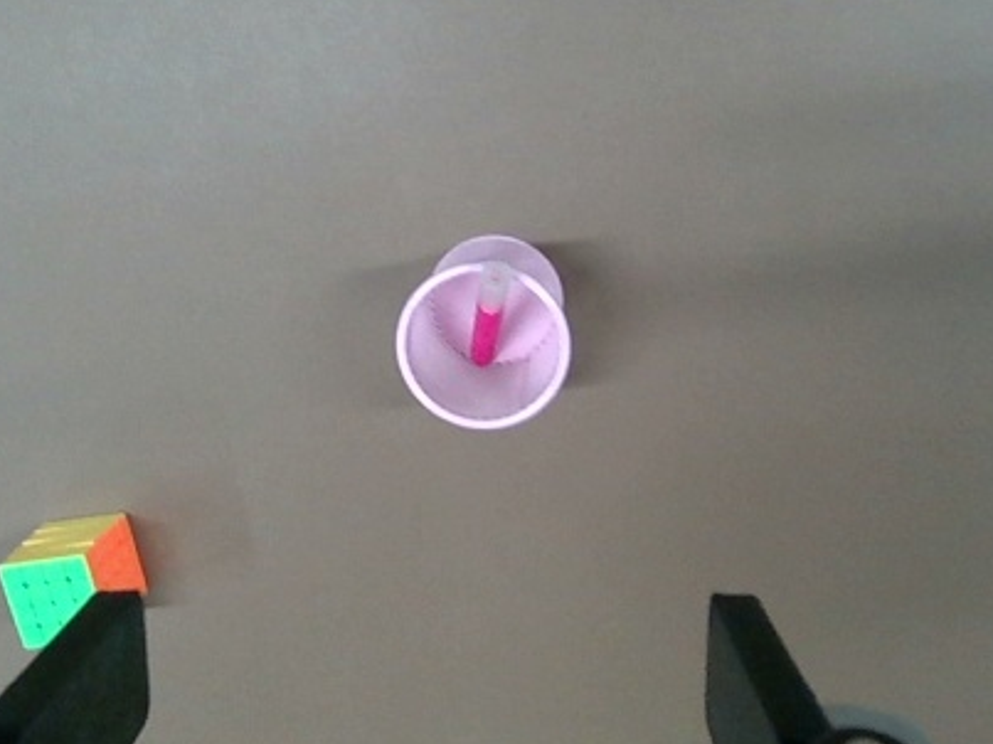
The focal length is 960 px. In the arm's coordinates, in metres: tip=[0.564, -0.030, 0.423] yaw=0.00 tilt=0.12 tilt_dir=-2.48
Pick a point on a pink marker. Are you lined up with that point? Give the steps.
Pink marker: at (494, 279)
Spot straight below the gripper: (538, 278)
Offset right in the picture ≈ -0.018 m
Offset up in the picture ≈ 0.015 m
Picture right, in the arm's axes = (cos(yaw), sin(yaw)) = (cos(0.00), sin(0.00)) = (1.000, 0.000)
Picture up, in the arm's axes = (-sin(yaw), cos(yaw)) = (0.000, 1.000)
Move = offset right × picture right + offset up × picture up = -0.018 × (1.000, 0.000) + 0.015 × (0.000, 1.000) = (-0.018, 0.015) m
Goal = tip + move = (0.564, -0.030) + (-0.018, 0.015) = (0.546, -0.015) m
Length of the move = √((-0.018)² + 0.015²) = 0.023 m
Lined up (within 0.02 m)? 0.023 ≥ 0.02, so no
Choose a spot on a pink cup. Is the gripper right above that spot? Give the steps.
Pink cup: at (506, 392)
Spot straight below the gripper: (538, 278)
Offset right in the picture ≈ -0.017 m
Offset up in the picture ≈ -0.058 m
Picture right, in the arm's axes = (cos(yaw), sin(yaw)) = (cos(0.00), sin(0.00)) = (1.000, 0.000)
Picture up, in the arm's axes = (-sin(yaw), cos(yaw)) = (0.000, 1.000)
Move = offset right × picture right + offset up × picture up = -0.017 × (1.000, 0.000) + (-0.058) × (0.000, 1.000) = (-0.017, -0.058) m
Goal = tip + move = (0.564, -0.030) + (-0.017, -0.058) = (0.547, -0.088) m
Length of the move = √((-0.017)² + (-0.058)²) = 0.060 m
Lined up (within 0.02 m)? 0.060 ≥ 0.02, so no
